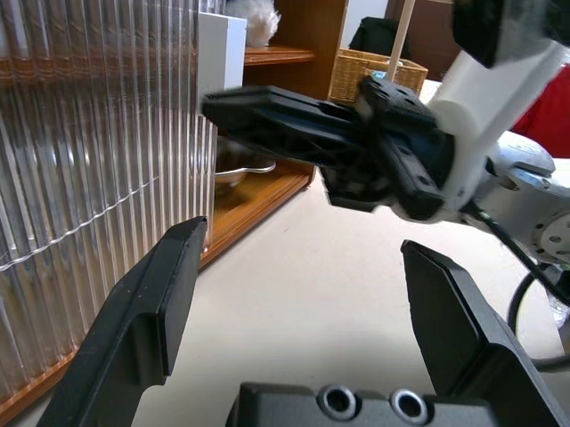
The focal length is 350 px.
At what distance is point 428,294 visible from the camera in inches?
3.70

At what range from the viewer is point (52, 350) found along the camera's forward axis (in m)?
0.186

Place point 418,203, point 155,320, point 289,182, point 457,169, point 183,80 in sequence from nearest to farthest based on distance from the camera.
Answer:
point 155,320, point 418,203, point 457,169, point 183,80, point 289,182

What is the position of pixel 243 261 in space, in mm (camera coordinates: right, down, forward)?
(-38, 43, 324)

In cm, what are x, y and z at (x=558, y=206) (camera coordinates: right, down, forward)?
(14.9, -0.4, 18.8)

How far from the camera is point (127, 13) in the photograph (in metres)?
0.155

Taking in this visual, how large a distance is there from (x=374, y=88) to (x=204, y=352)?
0.191 metres

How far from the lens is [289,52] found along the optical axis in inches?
13.11

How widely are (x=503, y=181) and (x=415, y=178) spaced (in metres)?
0.095

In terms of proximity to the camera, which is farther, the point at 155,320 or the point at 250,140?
the point at 250,140

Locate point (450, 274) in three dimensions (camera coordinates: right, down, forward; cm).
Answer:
(4.1, 1.5, 8.6)

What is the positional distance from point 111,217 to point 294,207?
258 millimetres

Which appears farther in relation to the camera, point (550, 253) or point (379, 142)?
point (550, 253)

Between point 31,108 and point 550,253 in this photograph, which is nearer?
point 31,108

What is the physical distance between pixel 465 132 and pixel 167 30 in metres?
0.152

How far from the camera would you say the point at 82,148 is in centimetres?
15.9

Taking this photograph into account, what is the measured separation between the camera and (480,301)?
79 mm

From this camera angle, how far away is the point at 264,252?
0.341m

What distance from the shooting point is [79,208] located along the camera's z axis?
6.63 inches

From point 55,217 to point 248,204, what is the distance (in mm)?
225

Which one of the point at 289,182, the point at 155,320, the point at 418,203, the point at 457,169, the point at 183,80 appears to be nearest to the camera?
the point at 155,320

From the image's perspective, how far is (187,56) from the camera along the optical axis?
19.5 centimetres

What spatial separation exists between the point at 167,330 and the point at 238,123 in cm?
9.1
